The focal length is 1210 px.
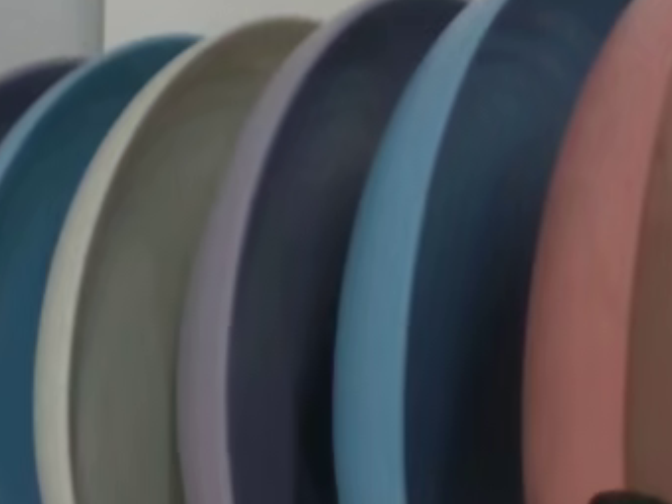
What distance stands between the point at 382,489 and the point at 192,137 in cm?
11.1

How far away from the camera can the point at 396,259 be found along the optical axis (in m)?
0.21

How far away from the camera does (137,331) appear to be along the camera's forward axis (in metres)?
0.26

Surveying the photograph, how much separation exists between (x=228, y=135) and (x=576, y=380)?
129 millimetres

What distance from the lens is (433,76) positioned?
229 millimetres

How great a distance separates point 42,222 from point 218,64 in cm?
5.6

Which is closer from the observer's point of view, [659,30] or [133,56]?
[659,30]

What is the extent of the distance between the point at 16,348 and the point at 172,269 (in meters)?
0.04

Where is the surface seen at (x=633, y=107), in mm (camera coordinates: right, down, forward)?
(48, -23, 202)

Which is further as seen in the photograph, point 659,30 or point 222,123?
point 222,123

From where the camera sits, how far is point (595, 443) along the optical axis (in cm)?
18.7

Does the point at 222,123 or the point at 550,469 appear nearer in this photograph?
the point at 550,469

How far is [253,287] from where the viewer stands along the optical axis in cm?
23.4

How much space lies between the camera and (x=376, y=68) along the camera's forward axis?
0.895 feet

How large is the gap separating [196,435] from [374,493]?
0.124 ft

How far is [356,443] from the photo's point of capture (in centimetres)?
20.8

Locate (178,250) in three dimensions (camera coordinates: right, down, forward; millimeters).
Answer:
(-36, -1, 275)

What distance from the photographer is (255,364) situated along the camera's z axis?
0.23 m

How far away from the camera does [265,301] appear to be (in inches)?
9.29

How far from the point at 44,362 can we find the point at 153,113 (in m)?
0.06

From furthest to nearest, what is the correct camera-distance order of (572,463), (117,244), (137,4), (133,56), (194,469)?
1. (137,4)
2. (133,56)
3. (117,244)
4. (194,469)
5. (572,463)

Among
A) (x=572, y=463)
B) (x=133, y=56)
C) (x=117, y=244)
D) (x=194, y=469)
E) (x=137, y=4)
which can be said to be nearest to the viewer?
(x=572, y=463)

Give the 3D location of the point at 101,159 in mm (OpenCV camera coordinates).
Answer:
(-51, -20, 262)
